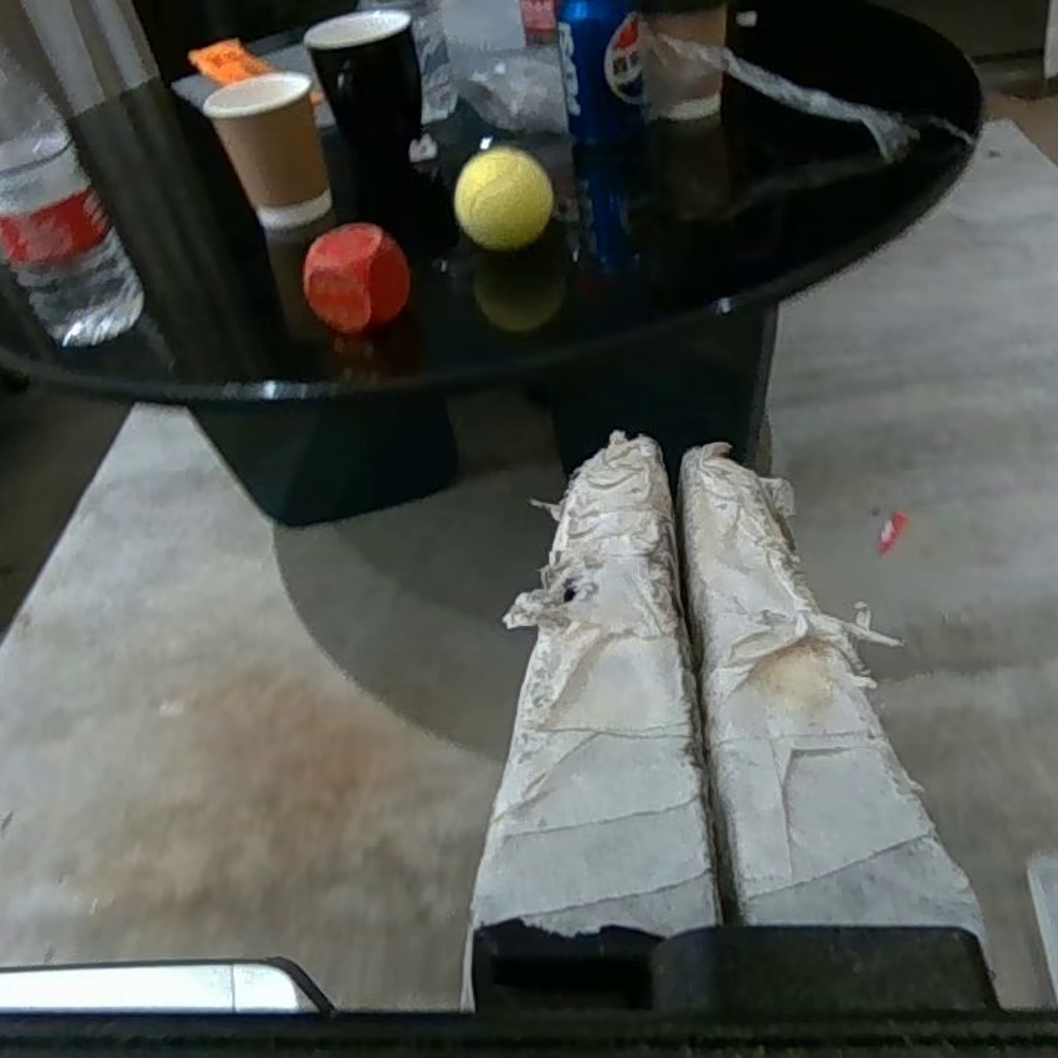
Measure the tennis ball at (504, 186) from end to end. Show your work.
Real size ≈ 6.7 cm
Edges: (504, 147), (504, 250)
Apparent size = 250 - 147 = 103 px
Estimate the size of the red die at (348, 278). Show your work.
Real size ≈ 6.8 cm
Edges: (304, 293), (406, 261)
Apparent size = √((406 - 304)² + (293 - 261)²) = 107 px
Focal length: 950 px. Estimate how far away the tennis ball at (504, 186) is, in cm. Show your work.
Depth = focal length · real size / apparent size = 950 · 6.7 / 103 = 61.8 cm
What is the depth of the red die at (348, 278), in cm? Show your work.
Depth = focal length · real size / apparent size = 950 · 6.8 / 107 = 60.4 cm
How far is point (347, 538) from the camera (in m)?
1.124
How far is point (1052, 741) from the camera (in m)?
0.814
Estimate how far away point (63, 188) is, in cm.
58.7
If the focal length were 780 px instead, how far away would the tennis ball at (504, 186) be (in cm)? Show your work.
Depth = focal length · real size / apparent size = 780 · 6.7 / 103 = 50.7 cm
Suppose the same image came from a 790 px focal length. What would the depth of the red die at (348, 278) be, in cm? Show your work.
Depth = focal length · real size / apparent size = 790 · 6.8 / 107 = 50.2 cm
